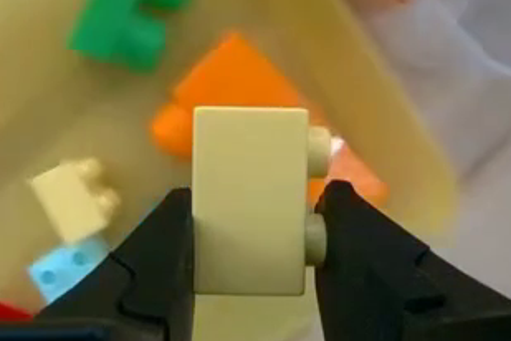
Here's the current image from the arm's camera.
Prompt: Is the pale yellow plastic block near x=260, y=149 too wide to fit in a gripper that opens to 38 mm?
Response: no

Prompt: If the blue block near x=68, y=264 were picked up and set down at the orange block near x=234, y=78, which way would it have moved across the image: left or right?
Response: right

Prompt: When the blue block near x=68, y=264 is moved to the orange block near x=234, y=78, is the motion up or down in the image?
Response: up

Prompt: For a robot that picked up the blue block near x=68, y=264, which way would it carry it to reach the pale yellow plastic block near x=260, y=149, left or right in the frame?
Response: right

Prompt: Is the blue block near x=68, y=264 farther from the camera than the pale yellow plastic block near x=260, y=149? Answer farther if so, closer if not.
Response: farther

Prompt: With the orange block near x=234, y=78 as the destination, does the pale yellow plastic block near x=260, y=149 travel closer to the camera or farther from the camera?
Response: farther

